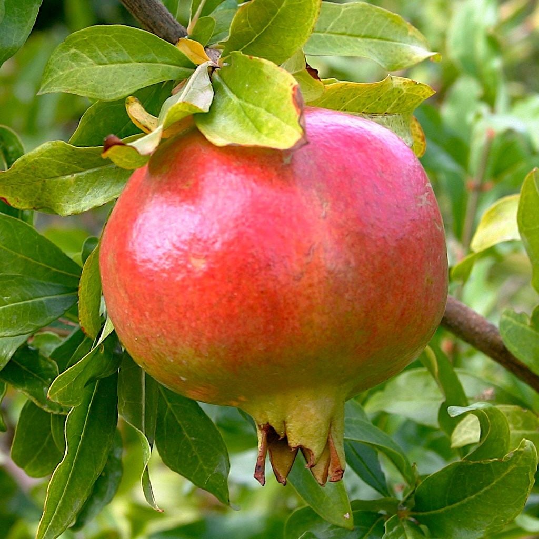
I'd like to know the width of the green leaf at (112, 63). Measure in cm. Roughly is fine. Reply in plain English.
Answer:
Roughly 2 centimetres.
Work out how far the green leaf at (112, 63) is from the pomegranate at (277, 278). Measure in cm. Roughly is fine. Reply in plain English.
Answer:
About 9 centimetres, straight-line.
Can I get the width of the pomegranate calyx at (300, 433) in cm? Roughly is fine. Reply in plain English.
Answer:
About 2 centimetres across.
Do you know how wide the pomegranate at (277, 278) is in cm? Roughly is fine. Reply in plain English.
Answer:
Close to 9 centimetres.
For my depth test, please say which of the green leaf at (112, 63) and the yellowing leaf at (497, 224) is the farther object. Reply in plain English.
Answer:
Probably the yellowing leaf.
